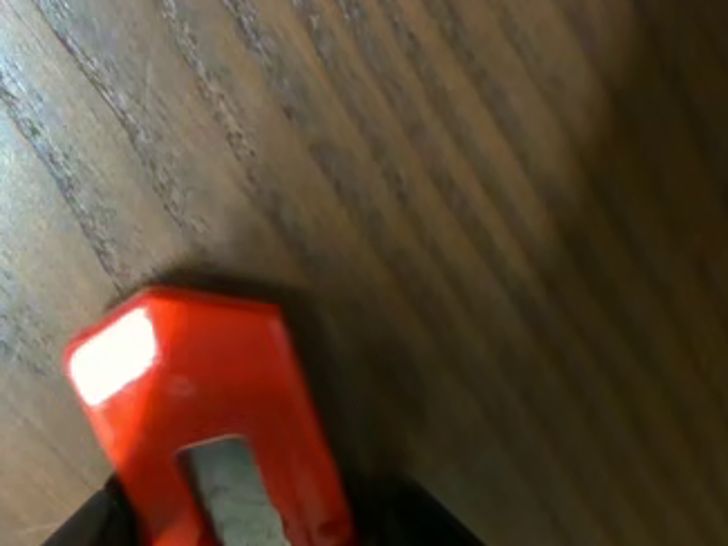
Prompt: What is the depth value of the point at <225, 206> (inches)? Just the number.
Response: 3

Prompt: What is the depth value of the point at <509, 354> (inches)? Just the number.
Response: 4

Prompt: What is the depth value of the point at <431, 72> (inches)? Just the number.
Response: 3

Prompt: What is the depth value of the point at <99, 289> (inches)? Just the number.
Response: 3

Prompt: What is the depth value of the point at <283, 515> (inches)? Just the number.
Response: 3

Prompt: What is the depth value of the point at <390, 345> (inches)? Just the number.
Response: 4

